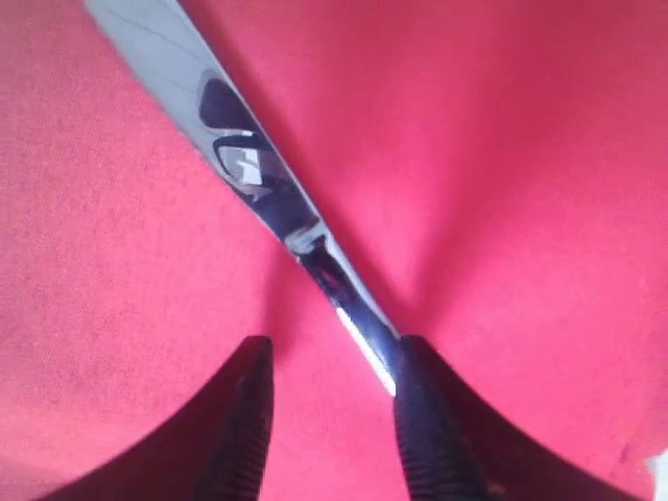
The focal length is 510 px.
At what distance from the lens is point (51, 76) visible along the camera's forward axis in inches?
4.31

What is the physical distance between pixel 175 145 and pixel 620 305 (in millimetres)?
118

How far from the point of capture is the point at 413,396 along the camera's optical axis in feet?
0.321

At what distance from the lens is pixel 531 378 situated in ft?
0.451

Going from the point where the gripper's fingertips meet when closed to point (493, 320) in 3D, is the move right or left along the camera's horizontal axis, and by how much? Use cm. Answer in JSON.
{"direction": "right", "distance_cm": 4.0}

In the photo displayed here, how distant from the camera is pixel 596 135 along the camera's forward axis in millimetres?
125

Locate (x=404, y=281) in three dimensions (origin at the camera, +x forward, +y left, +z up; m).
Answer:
(0.128, -0.018, -0.013)

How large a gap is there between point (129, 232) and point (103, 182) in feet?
0.041

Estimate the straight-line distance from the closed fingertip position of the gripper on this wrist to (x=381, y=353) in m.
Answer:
0.015

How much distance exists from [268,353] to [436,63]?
7.4 cm

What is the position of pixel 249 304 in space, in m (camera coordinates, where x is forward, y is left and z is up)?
(0.125, 0.020, -0.018)

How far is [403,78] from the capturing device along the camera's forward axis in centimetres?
11.7

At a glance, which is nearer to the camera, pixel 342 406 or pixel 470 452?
pixel 470 452

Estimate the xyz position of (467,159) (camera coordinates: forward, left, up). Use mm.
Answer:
(122, -32, 17)

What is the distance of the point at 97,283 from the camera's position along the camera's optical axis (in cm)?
12.0

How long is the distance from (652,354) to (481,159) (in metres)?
0.074

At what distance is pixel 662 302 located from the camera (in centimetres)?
13.7

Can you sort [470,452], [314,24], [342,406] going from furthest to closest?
[342,406]
[314,24]
[470,452]

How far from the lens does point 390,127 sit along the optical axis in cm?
11.9

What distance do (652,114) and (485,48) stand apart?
0.045 m

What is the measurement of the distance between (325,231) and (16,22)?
7.8 centimetres

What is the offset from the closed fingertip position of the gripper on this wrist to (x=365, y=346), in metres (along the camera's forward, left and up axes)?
(0.010, -0.007, 0.005)

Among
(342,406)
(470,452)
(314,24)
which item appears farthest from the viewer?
(342,406)

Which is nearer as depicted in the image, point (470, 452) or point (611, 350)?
point (470, 452)

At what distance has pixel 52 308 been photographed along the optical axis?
120 mm

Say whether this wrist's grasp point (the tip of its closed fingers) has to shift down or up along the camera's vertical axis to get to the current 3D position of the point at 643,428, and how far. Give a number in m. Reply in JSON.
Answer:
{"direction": "down", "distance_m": 0.022}
